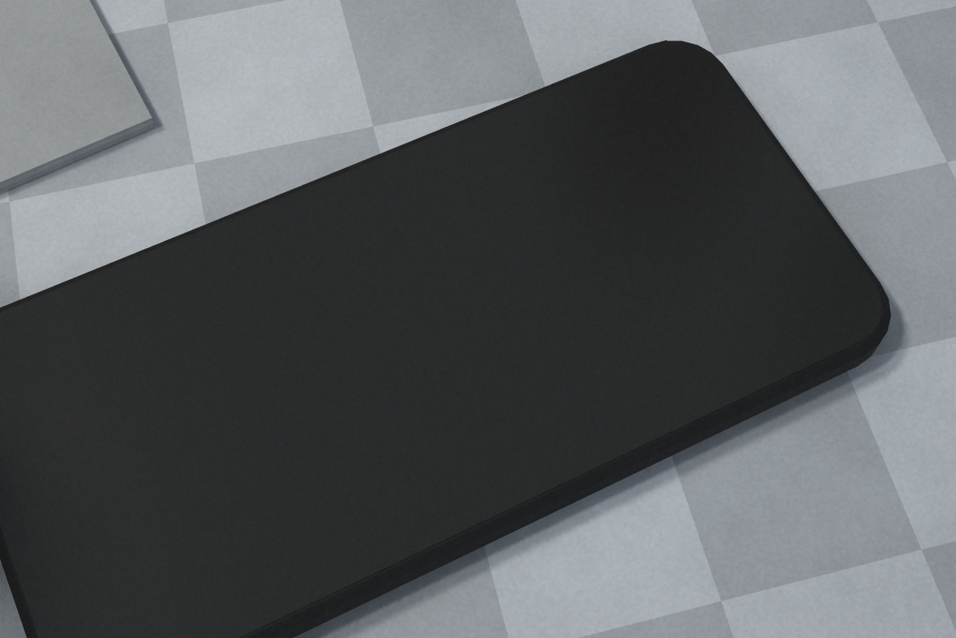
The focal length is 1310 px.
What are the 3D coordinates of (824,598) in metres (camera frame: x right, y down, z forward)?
(0.058, 0.047, 0.219)

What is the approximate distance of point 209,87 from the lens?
26.5 cm

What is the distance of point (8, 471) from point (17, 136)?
7.2cm

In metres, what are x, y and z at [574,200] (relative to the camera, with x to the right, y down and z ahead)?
(0.018, -0.022, 0.244)

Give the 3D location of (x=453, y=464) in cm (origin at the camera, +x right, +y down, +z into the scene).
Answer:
(-0.4, 2.4, 22.0)

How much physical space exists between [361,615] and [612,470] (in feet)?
0.158

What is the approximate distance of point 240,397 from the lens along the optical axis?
22.6cm

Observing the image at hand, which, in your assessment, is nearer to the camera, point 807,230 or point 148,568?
point 148,568

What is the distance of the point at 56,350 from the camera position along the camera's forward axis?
0.230 meters

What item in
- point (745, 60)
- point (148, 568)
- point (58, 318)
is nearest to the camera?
point (148, 568)

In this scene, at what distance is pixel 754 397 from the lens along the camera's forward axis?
226 mm

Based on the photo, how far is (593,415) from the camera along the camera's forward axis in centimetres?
22.4

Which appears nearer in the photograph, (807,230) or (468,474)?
(468,474)

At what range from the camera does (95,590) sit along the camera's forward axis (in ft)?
0.690

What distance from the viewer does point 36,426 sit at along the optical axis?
223mm

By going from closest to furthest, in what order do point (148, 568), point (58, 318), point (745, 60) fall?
1. point (148, 568)
2. point (58, 318)
3. point (745, 60)

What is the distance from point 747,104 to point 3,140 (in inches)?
5.73

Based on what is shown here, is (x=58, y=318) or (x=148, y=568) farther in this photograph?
(x=58, y=318)

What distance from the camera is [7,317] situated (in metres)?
0.232

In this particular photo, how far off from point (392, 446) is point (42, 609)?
62 mm

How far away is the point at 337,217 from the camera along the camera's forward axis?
242mm

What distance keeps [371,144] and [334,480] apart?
0.242 ft
